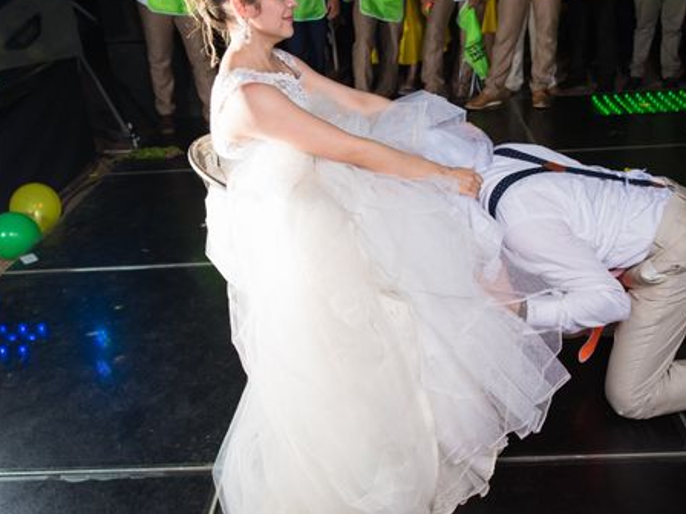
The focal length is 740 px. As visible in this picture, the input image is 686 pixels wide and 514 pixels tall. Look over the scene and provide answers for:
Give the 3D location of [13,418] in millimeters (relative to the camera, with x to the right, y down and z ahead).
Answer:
(-1160, 567, 2716)

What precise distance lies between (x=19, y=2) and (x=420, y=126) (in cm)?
361

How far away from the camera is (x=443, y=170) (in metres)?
2.03

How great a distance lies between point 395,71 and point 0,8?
9.38 ft

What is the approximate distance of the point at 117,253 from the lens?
155 inches

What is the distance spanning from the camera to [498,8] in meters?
5.78

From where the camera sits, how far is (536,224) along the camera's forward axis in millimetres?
2000

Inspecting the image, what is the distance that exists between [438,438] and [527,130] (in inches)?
145

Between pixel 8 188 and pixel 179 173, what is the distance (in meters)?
1.07

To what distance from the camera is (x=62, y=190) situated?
192 inches

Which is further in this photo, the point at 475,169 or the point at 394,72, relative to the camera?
the point at 394,72

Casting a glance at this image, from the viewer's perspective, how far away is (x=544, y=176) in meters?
2.06

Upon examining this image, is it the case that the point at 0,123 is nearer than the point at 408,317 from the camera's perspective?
No

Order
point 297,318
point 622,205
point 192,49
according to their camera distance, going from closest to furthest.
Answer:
point 297,318 → point 622,205 → point 192,49

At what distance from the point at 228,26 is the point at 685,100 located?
4.53 meters

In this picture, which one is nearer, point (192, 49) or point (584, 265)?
point (584, 265)

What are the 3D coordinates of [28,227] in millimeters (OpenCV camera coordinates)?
(-1619, -158, 3922)

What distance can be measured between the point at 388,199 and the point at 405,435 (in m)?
0.61

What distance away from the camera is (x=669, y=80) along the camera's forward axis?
5.92m

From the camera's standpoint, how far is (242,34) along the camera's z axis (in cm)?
210

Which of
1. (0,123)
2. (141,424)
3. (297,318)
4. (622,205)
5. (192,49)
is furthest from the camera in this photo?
(192,49)

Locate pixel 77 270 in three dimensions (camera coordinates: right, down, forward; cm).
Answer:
(-132, 6, 378)

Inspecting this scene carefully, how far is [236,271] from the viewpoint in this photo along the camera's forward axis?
1973mm
